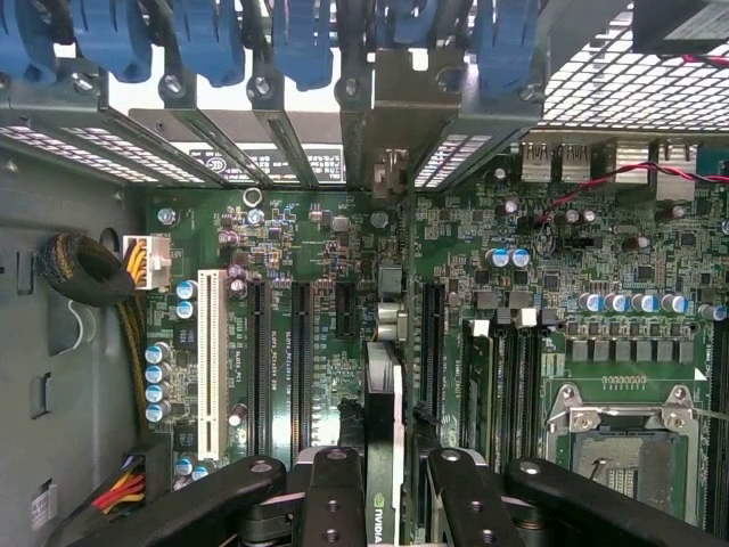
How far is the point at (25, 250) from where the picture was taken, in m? 0.145 metres.
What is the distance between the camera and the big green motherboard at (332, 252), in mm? I'd say 213 millimetres.
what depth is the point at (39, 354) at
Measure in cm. The camera is 15.2 centimetres from the point at (39, 354).
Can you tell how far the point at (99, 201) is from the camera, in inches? 7.3 inches.
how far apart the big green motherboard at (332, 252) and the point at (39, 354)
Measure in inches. Approximately 4.7 inches.
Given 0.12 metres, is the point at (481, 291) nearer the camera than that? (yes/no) no
